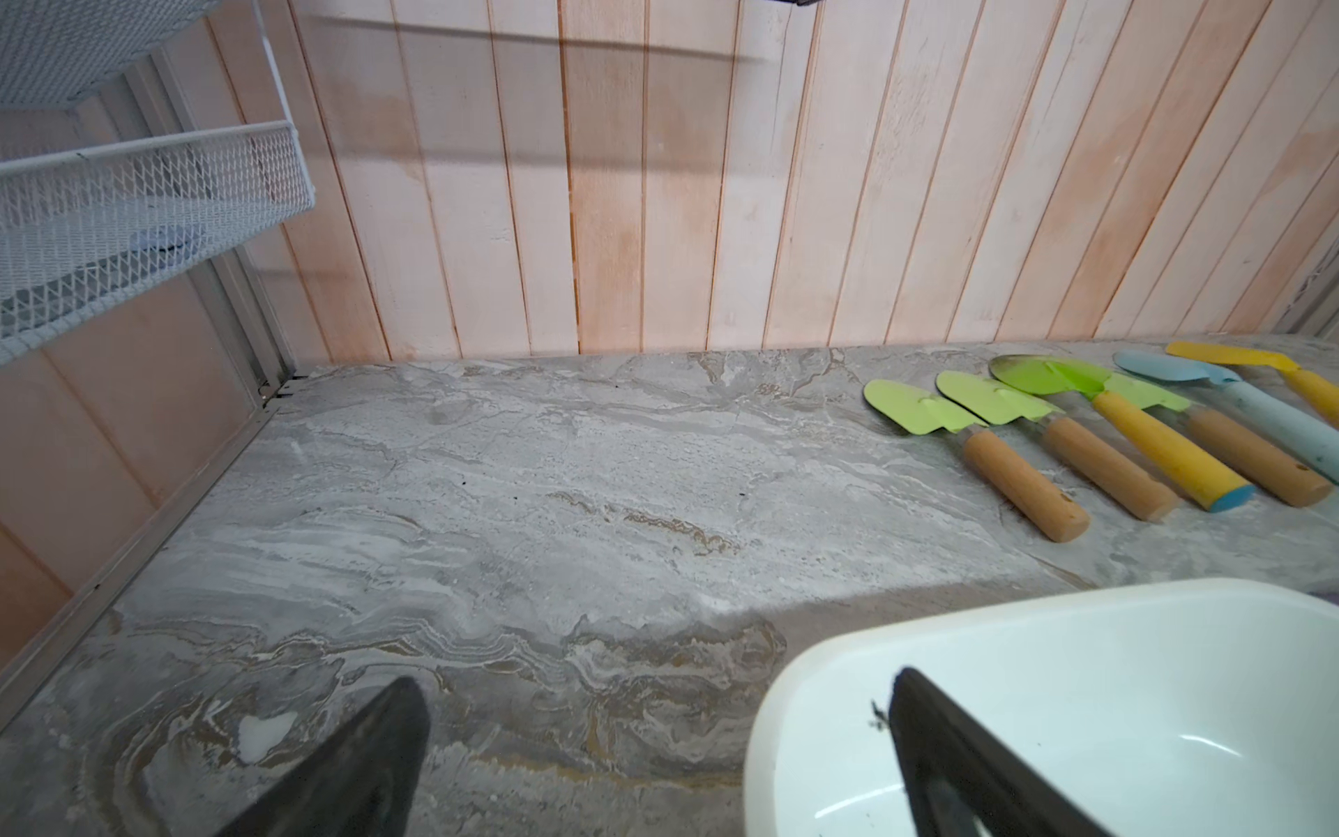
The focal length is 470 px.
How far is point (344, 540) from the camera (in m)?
0.260
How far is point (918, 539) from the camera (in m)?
0.275
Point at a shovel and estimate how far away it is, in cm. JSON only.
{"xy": [909, 405], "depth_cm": 36.7}
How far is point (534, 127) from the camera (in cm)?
36.6
